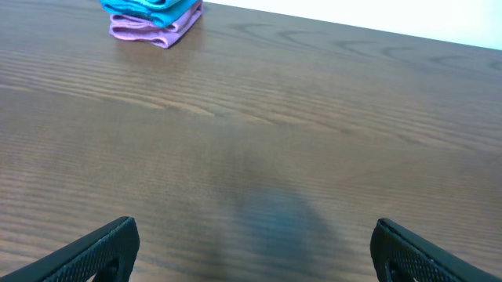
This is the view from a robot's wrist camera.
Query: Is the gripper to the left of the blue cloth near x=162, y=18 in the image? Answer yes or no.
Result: No.
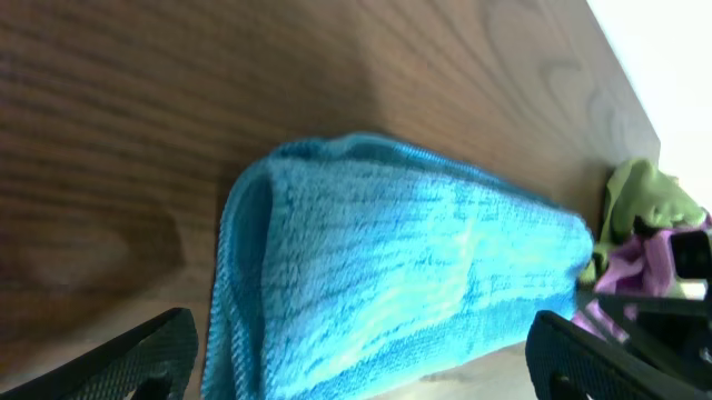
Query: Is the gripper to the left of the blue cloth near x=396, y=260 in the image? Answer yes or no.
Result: Yes.
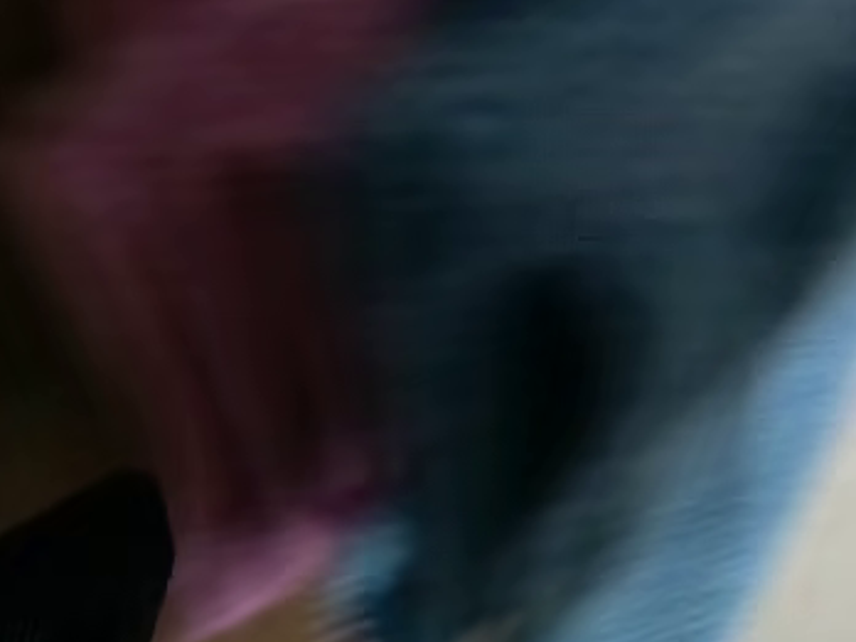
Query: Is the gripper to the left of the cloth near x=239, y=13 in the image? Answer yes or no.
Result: No.
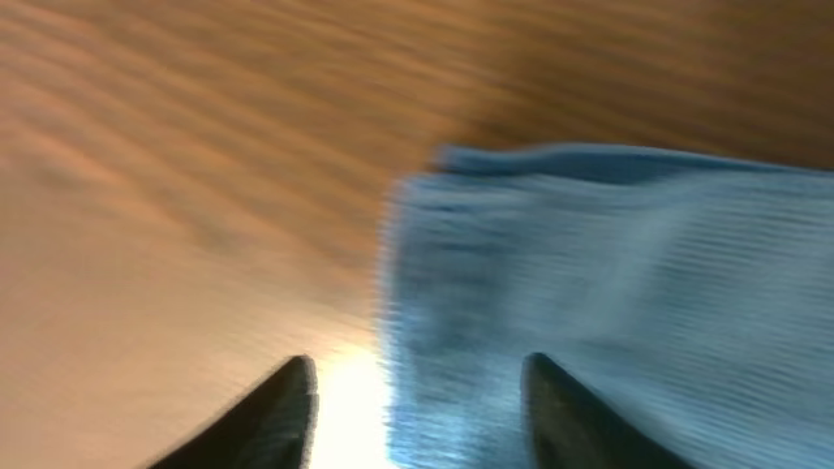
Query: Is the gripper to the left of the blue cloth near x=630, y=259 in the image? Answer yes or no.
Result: Yes.
